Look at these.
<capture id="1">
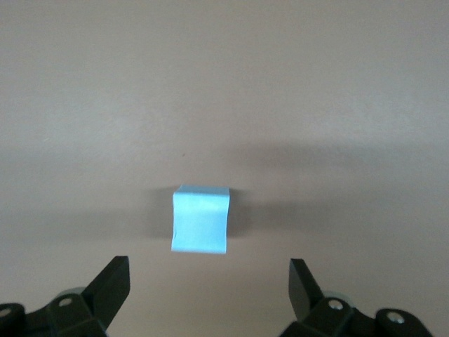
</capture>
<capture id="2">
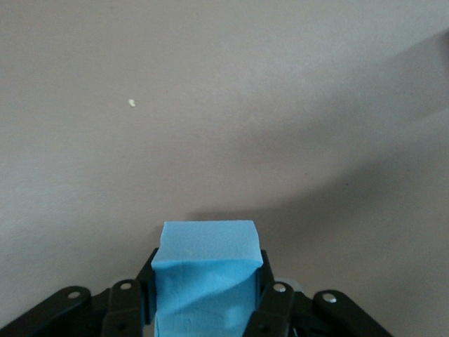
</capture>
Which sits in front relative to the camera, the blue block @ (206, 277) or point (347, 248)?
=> The blue block @ (206, 277), it seems.
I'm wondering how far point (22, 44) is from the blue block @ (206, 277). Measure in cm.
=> roughly 19.5 centimetres
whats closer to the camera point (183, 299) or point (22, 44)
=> Point (183, 299) is nearer.
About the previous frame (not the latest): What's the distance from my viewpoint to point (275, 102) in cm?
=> Depth: 32.9 centimetres.
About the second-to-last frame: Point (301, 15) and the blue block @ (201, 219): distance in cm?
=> Roughly 26.4 centimetres.
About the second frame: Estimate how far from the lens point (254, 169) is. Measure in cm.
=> That's 21.1 centimetres.
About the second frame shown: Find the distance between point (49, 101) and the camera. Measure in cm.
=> It's 18.2 centimetres away.
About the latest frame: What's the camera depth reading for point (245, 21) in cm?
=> Roughly 21.4 centimetres from the viewpoint.
